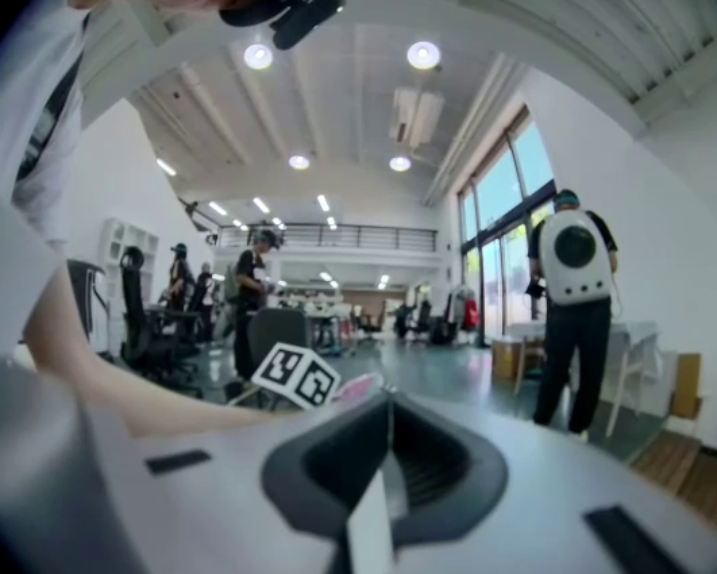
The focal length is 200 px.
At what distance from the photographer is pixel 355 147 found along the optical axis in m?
5.707

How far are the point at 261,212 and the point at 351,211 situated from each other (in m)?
3.257

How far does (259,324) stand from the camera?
125.1 centimetres

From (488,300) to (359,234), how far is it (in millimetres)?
4187

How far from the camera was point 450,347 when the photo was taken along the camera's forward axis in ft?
13.738

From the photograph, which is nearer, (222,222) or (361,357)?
(361,357)

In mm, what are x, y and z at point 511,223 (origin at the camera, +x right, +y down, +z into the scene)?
(2777, -1217, 3019)

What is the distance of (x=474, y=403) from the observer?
4.778 ft

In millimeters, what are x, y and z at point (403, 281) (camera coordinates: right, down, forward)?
(1546, -195, 6915)

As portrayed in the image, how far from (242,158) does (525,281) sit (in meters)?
8.645

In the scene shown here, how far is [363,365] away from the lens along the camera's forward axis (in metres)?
3.017

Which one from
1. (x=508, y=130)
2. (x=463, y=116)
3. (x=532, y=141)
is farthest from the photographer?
(x=463, y=116)

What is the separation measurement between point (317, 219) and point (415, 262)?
356.3cm

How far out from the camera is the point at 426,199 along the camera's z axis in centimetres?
608.0

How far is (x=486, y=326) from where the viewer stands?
380.5 cm

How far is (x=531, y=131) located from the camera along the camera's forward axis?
7.267 ft

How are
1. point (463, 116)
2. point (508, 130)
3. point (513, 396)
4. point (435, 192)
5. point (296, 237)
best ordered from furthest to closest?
point (296, 237) > point (435, 192) > point (463, 116) > point (508, 130) > point (513, 396)

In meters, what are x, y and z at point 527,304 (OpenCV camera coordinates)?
(2.777, 0.284, 2.650)

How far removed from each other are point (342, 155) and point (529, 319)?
6902mm

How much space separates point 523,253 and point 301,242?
6.099 metres

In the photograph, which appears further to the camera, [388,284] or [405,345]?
[388,284]

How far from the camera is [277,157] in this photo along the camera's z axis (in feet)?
20.648

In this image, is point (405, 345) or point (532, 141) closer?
point (532, 141)
